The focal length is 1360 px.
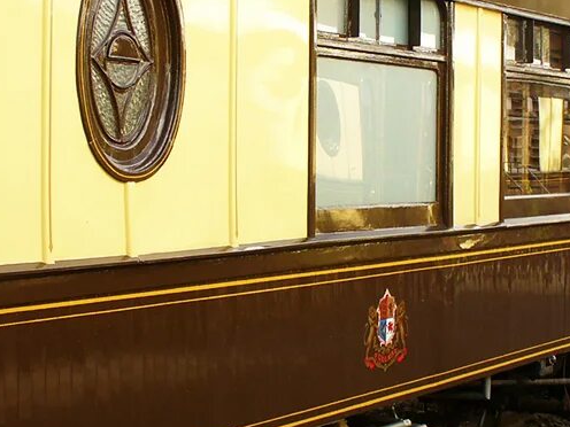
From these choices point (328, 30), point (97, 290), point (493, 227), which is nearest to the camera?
point (97, 290)

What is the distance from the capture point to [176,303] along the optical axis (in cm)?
465

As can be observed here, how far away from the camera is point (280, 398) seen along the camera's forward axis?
5.30 m

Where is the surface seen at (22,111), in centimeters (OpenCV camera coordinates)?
(-77, -30, 404)

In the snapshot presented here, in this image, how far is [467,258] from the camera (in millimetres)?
6563

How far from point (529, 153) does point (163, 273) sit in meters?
3.20

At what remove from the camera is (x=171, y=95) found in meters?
4.64

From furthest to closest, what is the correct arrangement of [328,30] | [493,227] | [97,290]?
[493,227]
[328,30]
[97,290]

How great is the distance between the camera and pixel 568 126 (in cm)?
768

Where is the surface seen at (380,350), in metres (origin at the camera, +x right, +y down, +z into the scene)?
(0.42, 0.60, 5.93)

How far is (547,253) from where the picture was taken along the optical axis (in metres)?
7.42

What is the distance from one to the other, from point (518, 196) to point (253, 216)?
8.18ft

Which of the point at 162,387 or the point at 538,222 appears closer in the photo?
the point at 162,387

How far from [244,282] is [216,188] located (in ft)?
1.26

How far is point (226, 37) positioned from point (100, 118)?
28.9 inches

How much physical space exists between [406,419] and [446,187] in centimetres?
117

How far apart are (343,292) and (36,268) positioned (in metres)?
1.83

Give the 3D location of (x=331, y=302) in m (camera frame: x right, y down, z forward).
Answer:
(0.19, 0.36, 5.54)

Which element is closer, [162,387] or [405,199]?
[162,387]

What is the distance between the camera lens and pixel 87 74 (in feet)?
14.0

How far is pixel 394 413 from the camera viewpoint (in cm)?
661

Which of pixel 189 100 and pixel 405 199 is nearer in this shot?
pixel 189 100

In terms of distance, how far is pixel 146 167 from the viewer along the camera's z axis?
4.50 meters
